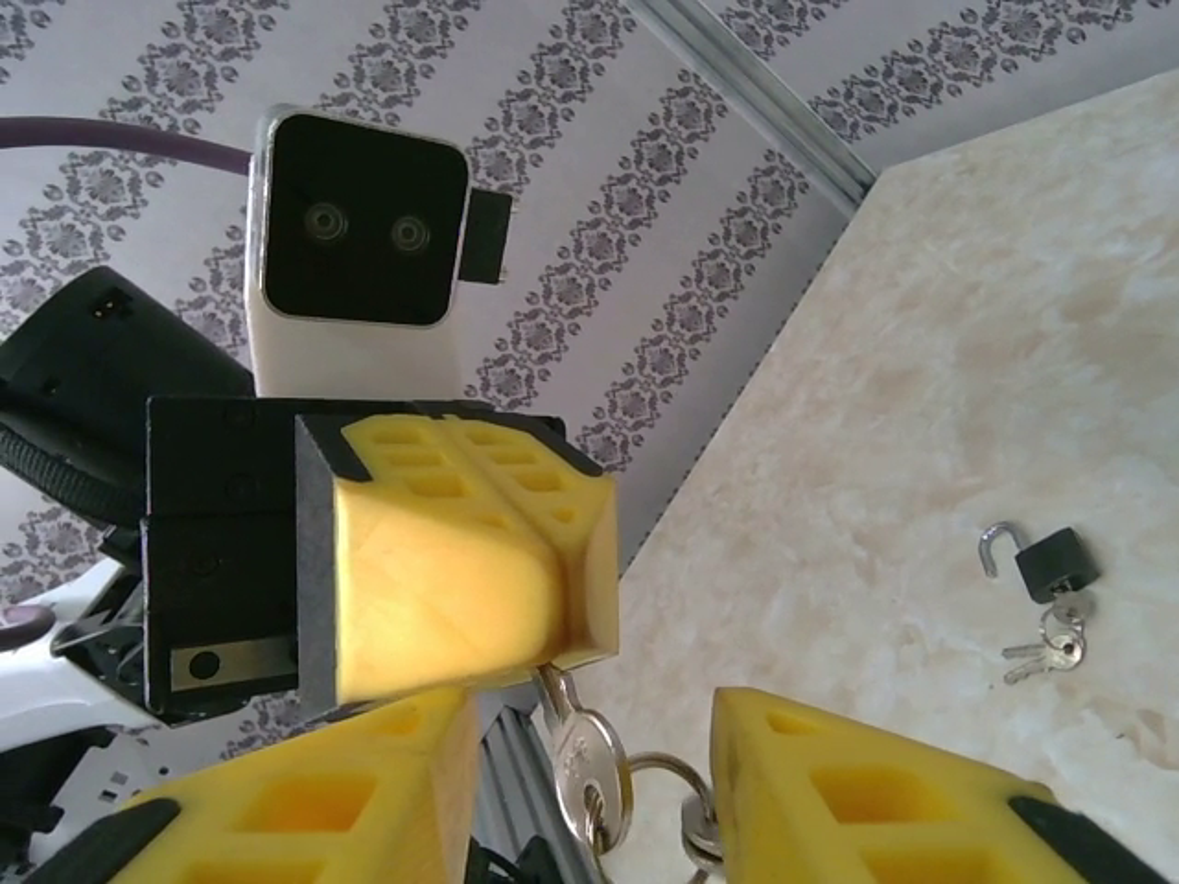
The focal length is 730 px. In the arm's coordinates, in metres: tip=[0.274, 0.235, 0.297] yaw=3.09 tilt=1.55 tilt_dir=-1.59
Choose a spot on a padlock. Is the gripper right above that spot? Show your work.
Padlock: pixel (1054, 557)
Going straight down, the gripper lands at: (607, 730)
Offset right in the picture ~ 0.035 m
Offset up in the picture ~ 0.227 m
Picture right, in the arm's axes = (cos(yaw), sin(yaw)) = (cos(3.09), sin(3.09)) = (-0.999, 0.052)
Picture up, in the arm's axes = (-sin(yaw), cos(yaw)) = (-0.052, -0.999)
Move = offset right * picture right + offset up * picture up = 0.035 * (-0.999, 0.052) + 0.227 * (-0.052, -0.999) = (-0.047, -0.225) m
Goal = tip + move = (0.274, 0.235) + (-0.047, -0.225) = (0.227, 0.010) m
Distance to move = sqrt((-0.047)**2 + (-0.225)**2) = 0.230 m
Lined up (within 0.02 m)? 0.230 >= 0.02, so no
